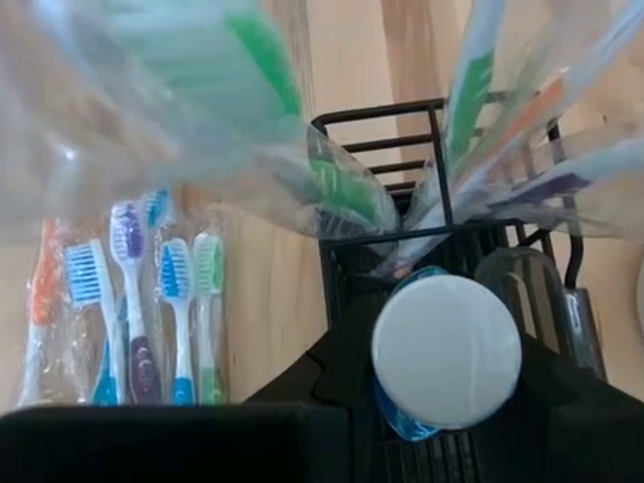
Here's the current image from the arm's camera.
Looking at this photo, which side of the white cap near (447, 353) holds the toothbrush near (176, 260), right or left?
left
If image x increased to the left instead, would the x of the toothbrush near (176, 260) minus the x of the white cap near (447, 353) be negative or positive?
positive
Does the white cap near (447, 353) fall short of being as far from the camera as the toothbrush near (176, 260)?
yes
Making a collage where they overlap and the real depth order is kept, which of the white cap near (447, 353) or the toothbrush near (176, 260) goes in front?
the white cap
